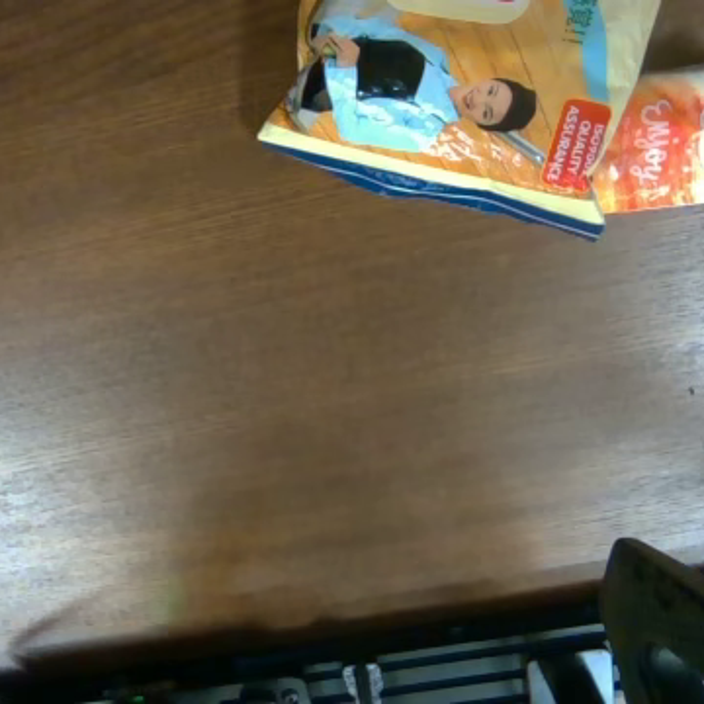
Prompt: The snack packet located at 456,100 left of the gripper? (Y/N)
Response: N

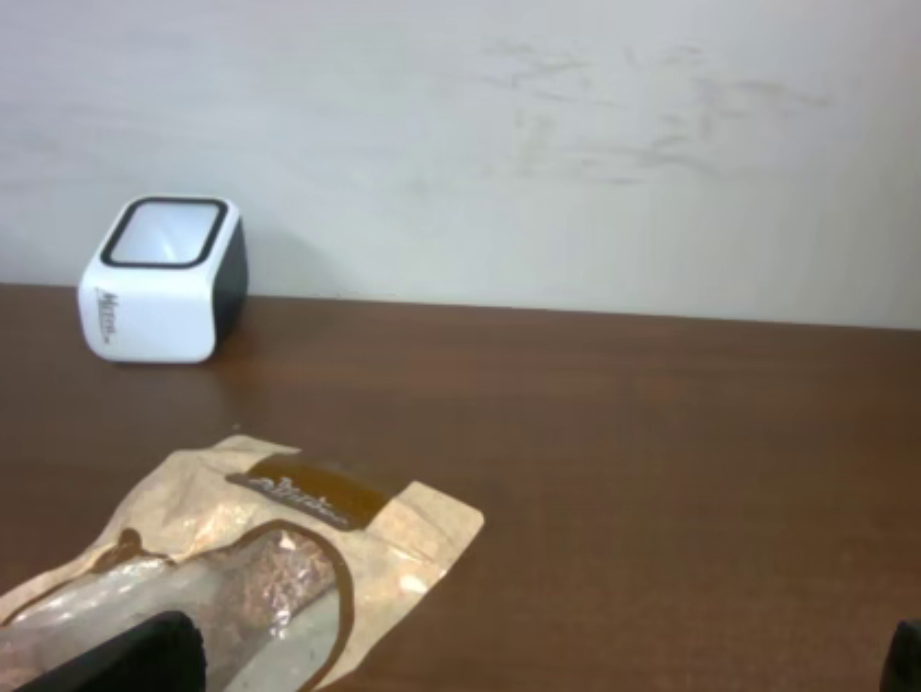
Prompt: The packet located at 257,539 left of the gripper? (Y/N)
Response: Y

